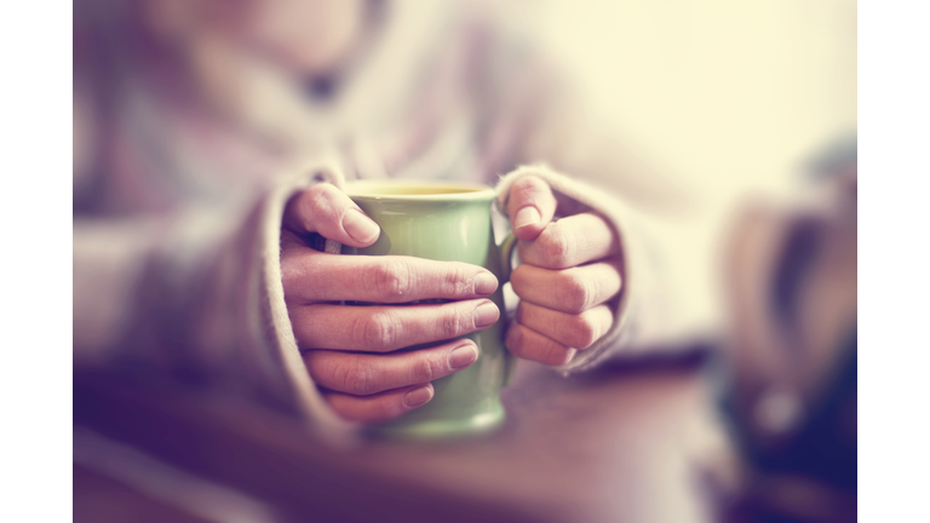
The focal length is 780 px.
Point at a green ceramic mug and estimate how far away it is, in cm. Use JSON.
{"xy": [445, 240], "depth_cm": 33.6}
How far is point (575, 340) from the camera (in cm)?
36.6
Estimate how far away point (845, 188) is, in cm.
39.3
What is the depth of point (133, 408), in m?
0.44
